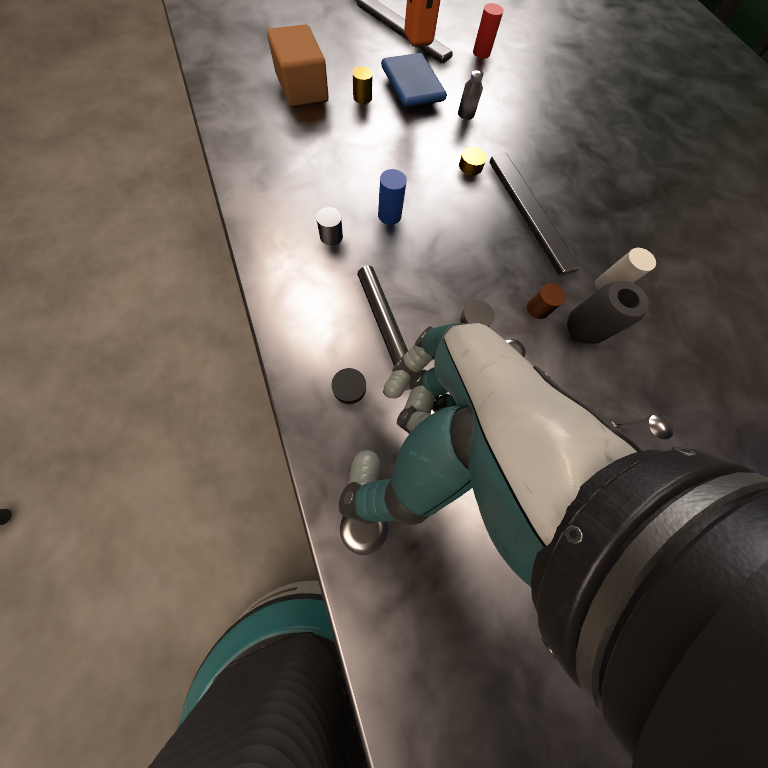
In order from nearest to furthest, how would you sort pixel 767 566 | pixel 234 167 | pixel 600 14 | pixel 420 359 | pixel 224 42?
pixel 767 566 < pixel 420 359 < pixel 234 167 < pixel 224 42 < pixel 600 14

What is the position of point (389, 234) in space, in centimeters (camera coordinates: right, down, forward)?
(0.7, -18.5, 35.9)

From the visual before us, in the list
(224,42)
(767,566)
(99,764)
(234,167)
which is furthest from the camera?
(99,764)

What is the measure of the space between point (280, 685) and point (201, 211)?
1763 mm

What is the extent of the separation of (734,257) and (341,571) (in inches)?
24.33

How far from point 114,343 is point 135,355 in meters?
0.105

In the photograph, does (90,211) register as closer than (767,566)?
No

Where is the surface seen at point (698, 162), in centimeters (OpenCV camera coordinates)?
(47.6, -33.5, 43.8)

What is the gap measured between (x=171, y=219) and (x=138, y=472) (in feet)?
3.753

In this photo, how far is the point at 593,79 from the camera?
482mm

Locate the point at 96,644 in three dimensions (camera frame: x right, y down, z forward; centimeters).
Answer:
(-88.0, 79.8, 88.6)

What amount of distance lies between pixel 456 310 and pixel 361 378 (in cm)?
14.0

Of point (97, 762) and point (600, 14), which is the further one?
point (97, 762)

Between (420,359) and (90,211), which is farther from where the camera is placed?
(90,211)

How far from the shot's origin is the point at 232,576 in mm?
961

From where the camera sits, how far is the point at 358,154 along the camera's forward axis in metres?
0.396

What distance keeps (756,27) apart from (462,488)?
3.317 m

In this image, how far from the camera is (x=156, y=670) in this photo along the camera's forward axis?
2.880 feet

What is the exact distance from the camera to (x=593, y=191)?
405 millimetres

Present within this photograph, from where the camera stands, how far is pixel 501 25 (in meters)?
0.510

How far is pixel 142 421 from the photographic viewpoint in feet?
3.564

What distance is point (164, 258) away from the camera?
1297 millimetres

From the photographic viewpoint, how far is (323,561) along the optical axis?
251 mm
